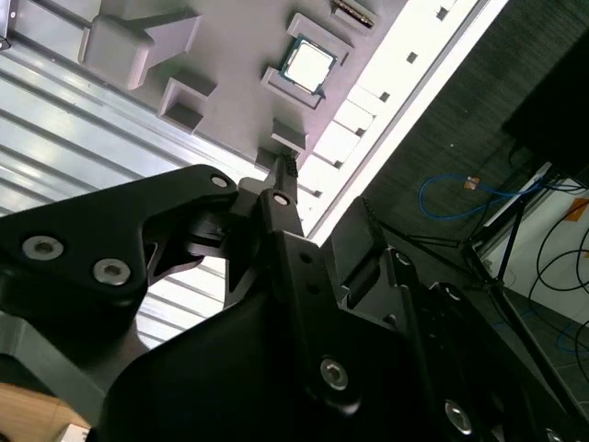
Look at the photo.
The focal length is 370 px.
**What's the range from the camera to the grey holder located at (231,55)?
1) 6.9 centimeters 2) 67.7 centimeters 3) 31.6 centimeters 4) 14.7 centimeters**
3) 31.6 centimeters

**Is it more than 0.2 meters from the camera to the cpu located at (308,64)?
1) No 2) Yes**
2) Yes

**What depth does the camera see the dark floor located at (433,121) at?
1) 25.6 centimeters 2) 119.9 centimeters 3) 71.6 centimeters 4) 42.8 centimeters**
2) 119.9 centimeters

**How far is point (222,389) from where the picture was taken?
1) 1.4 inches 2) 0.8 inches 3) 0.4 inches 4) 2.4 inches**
4) 2.4 inches

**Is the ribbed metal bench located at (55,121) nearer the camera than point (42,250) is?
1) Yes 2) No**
2) No

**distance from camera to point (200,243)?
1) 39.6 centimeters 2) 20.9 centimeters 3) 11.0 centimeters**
3) 11.0 centimeters

